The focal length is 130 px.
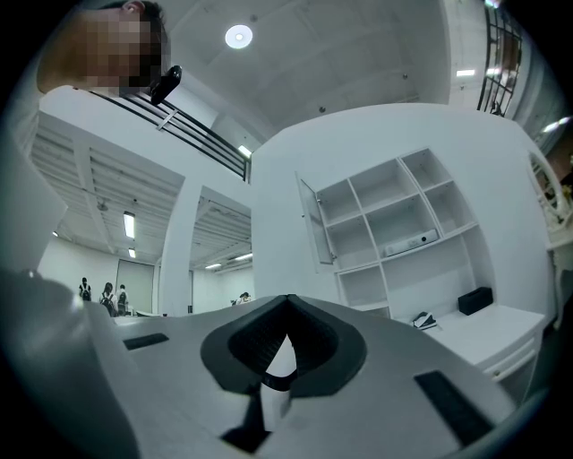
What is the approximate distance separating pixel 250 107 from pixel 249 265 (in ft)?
18.238

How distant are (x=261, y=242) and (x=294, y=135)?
1.699m

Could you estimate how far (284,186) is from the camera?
167.8 centimetres

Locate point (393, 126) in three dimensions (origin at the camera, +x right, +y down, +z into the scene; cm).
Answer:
(114.9, -110.9, 102.2)

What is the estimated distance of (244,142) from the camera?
4426 mm

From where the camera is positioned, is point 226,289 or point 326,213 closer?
point 326,213

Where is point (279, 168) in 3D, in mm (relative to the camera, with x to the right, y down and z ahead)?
(-100, -880, 1833)

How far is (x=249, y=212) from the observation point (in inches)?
79.52

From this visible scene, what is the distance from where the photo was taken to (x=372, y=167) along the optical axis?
0.845m

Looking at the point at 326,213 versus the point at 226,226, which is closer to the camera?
the point at 326,213

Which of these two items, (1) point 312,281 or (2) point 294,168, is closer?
(1) point 312,281

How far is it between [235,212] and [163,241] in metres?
2.413

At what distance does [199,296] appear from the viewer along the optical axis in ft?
17.807

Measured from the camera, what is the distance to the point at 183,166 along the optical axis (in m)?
1.206

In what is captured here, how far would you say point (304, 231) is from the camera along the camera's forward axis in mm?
1340

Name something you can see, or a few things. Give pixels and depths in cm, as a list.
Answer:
- cabinet door (311, 220): 73.8 cm

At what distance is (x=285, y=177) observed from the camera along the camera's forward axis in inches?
67.43

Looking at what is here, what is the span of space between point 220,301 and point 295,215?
23.048ft
